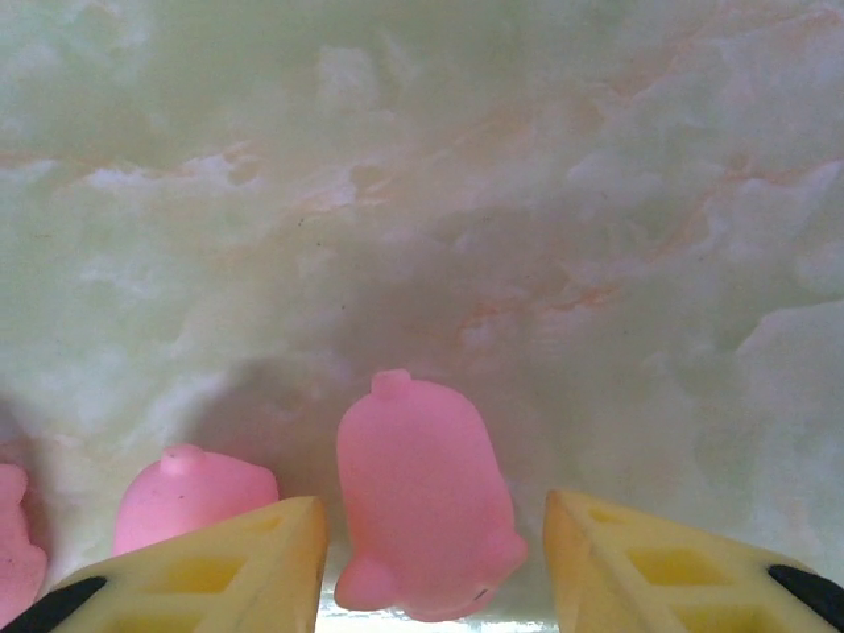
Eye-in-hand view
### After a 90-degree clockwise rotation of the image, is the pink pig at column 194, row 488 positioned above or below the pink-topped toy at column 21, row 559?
Below.

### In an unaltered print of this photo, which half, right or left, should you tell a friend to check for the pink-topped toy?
Left.

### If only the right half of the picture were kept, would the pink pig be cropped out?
Yes.

